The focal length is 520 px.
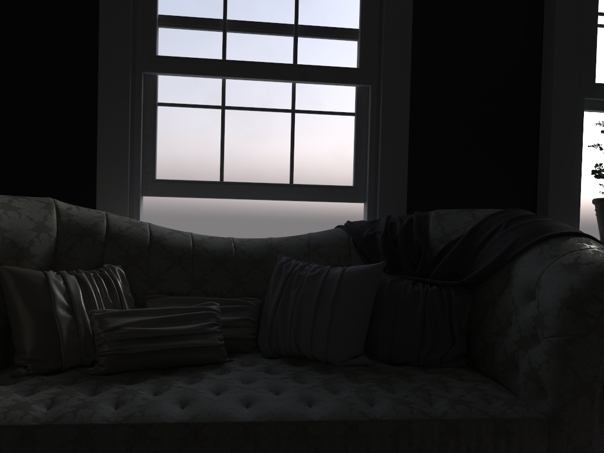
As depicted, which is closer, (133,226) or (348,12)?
(133,226)

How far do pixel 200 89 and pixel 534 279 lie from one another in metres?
2.18

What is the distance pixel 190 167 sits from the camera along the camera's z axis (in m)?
3.17

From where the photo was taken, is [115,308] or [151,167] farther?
[151,167]

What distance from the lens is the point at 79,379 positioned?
193 cm

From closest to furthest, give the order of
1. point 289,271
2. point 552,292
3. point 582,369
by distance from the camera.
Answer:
1. point 582,369
2. point 552,292
3. point 289,271

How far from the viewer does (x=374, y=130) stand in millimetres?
3216

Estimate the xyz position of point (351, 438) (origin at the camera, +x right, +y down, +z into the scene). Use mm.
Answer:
(158, 638, 1654)

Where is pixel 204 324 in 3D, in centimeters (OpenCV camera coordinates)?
(-40, 36, 214)

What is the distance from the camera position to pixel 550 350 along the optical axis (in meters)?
1.78

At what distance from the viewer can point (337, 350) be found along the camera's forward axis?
217cm

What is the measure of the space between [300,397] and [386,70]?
2157 millimetres

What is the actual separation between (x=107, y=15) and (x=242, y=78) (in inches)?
32.6

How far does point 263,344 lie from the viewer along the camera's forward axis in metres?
2.36

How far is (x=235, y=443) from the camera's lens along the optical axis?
1.62 metres

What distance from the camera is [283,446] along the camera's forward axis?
1626 mm

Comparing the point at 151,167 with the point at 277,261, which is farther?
the point at 151,167

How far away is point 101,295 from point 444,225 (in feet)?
5.25

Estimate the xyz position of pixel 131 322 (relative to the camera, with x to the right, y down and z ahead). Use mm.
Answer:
(-664, 332, 2035)

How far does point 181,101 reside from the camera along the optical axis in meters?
3.15

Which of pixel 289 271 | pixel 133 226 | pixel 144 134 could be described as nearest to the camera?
pixel 289 271

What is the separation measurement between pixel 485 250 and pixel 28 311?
74.7 inches

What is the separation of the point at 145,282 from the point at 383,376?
1188 millimetres
